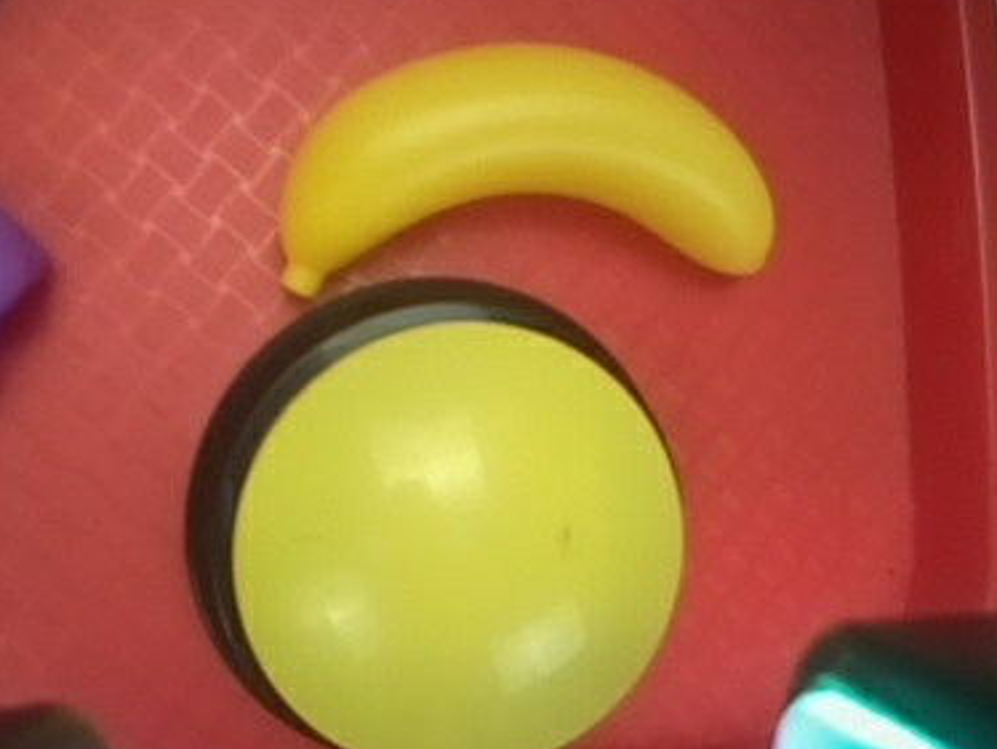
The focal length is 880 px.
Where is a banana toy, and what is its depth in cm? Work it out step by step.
Pixel: (459, 126)
Edges: (288, 177), (746, 152)
Size in the image = sqrt((746 - 288)**2 + (177 - 152)**2) = 459 px
Physical size ~ 7.7 cm
Distance = focal length * physical size / size in the image = 880 * 7.7 / 459 = 14.8 cm
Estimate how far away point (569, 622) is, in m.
0.137
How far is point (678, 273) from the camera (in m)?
0.173
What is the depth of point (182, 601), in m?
0.159
